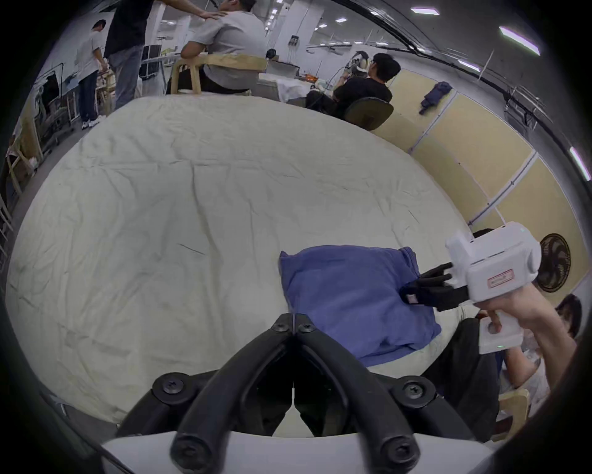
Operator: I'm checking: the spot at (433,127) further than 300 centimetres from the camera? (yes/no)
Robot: no
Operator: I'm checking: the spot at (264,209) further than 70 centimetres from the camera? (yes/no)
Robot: no
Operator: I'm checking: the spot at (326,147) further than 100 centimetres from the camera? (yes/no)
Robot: no
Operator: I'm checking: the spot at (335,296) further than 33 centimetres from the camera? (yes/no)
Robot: no
